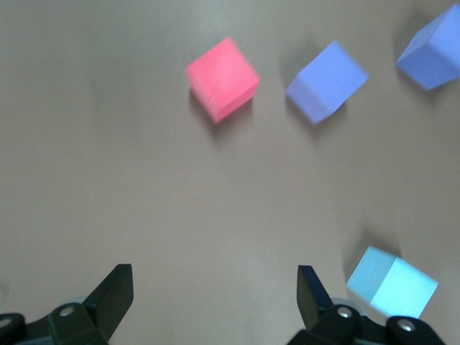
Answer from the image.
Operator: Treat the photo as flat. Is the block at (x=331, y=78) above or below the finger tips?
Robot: The block at (x=331, y=78) appears above the finger tips in the photo.
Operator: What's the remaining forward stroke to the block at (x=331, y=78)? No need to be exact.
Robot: Close to 17 cm.
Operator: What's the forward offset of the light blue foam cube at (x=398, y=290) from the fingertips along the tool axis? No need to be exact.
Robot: 15 cm from the fingertips.
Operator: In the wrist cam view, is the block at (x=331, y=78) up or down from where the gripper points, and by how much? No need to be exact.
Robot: Nudge it 16 cm up.
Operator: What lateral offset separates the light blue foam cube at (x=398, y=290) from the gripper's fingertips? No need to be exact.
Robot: Should be 20 cm to the right.
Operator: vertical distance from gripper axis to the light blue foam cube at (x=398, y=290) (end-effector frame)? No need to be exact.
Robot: Nudge it 8 cm down.
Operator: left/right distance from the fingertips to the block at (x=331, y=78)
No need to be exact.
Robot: 12 cm to the right.
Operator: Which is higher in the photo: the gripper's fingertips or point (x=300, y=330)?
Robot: In the photo, the gripper's fingertips appear higher than point (x=300, y=330).
